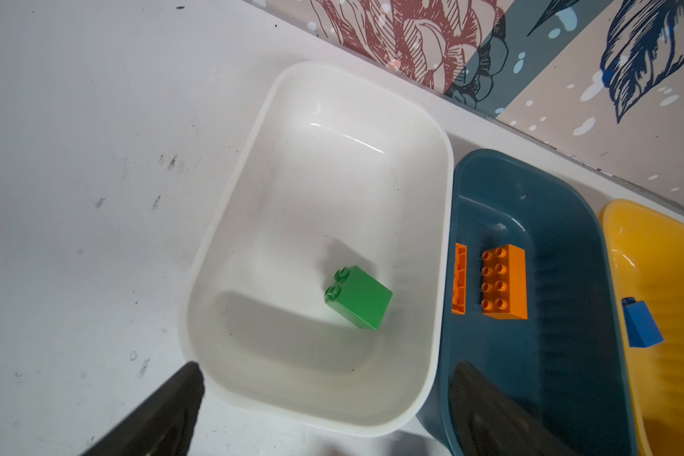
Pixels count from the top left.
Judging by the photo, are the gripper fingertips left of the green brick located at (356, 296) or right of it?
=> Left.
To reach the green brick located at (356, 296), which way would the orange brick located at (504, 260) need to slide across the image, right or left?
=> Left.
